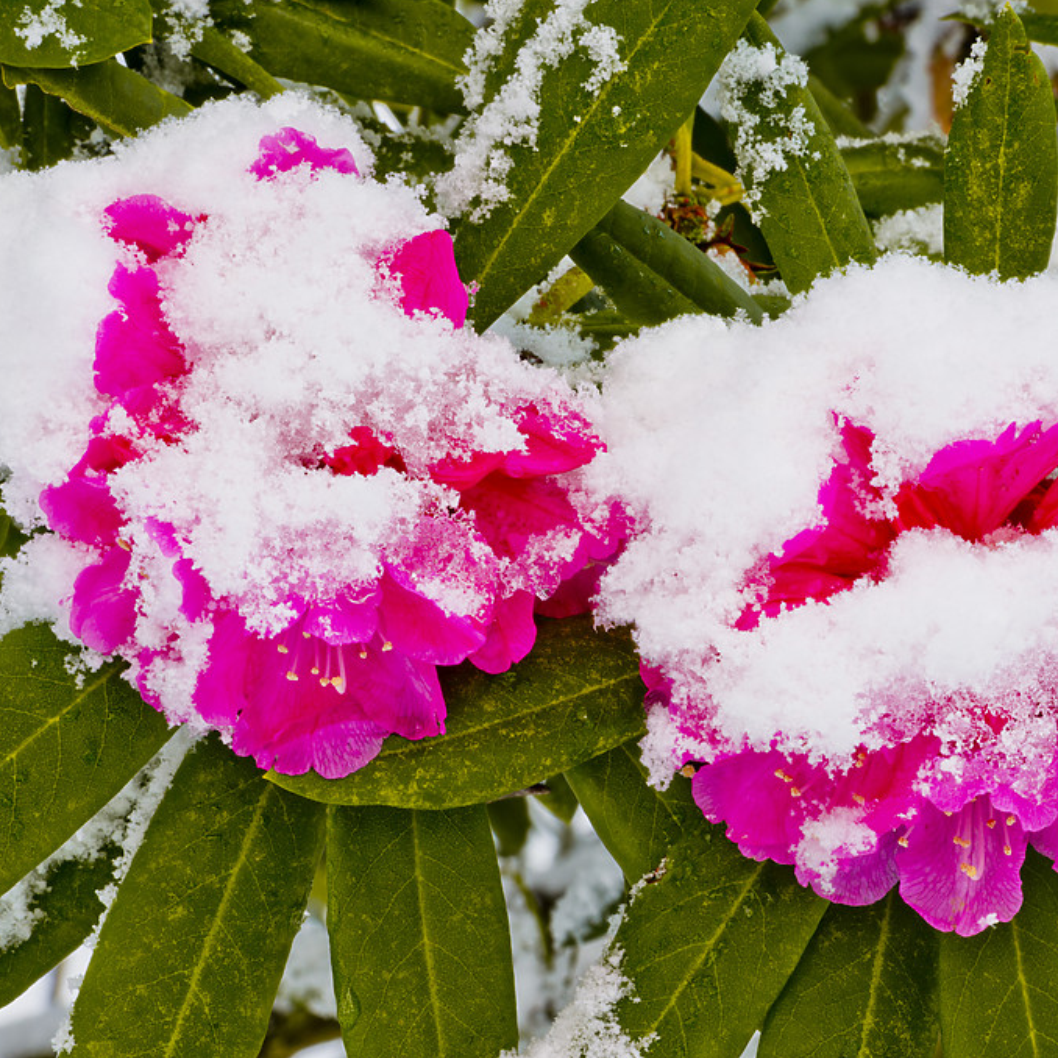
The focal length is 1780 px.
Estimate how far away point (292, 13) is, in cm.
45.7
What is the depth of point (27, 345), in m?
0.360
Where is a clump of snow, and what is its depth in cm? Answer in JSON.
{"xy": [935, 584], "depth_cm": 34.2}
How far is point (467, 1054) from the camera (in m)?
0.395
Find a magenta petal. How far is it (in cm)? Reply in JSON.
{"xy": [963, 868], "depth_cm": 36.7}
